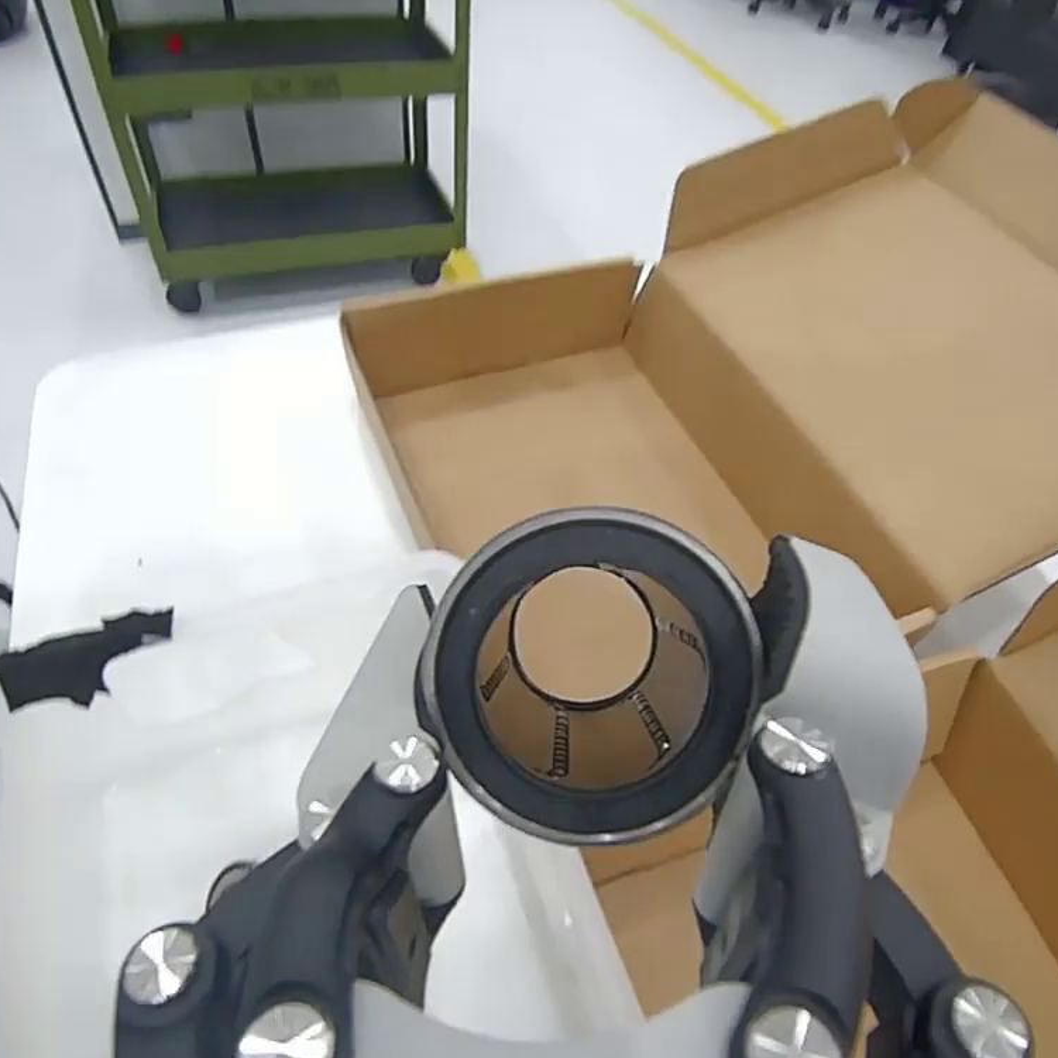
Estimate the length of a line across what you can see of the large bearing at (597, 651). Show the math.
True span: about 5.0 cm
Opposite edges: (546, 836), (637, 512)
Span in pixels = sqrt((637 - 546)^2 + (836 - 512)^2) = 337 px
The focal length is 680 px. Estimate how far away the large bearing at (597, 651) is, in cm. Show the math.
Distance from the camera = focal length * true span / span in pixels = 680 * 5.0 / 337 = 10.1 cm
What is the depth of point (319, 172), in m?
1.499
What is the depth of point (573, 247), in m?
1.618
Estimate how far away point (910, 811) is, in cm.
31.9
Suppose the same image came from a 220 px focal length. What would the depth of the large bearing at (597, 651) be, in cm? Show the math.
Distance from the camera = focal length * true span / span in pixels = 220 * 5.0 / 337 = 3.3 cm
